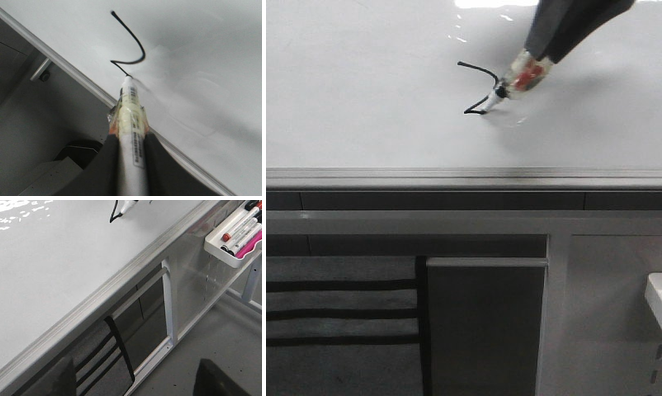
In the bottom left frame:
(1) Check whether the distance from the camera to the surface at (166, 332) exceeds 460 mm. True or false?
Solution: True.
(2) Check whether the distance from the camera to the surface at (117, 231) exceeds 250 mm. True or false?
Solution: True.
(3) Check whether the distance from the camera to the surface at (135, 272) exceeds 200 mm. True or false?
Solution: True.
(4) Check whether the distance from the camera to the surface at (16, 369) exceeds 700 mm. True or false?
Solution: False.
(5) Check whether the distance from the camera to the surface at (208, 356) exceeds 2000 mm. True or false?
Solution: False.
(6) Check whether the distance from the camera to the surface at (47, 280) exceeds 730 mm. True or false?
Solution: False.
